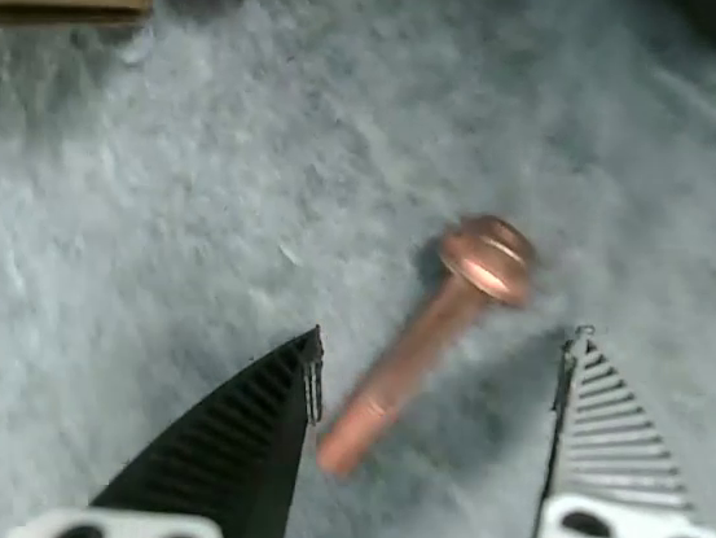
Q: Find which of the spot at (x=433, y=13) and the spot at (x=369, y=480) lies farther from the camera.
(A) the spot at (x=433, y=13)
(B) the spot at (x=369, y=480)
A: B
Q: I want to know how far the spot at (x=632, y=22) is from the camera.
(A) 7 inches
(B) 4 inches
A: B
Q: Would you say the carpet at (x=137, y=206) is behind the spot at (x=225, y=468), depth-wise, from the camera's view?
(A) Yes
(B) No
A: A
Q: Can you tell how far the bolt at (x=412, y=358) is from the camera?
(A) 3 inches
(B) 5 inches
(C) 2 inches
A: B
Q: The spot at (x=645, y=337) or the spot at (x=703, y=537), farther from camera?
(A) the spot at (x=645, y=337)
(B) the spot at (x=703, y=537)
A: A
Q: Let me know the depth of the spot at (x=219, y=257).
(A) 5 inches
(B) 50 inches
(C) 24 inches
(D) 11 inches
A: A
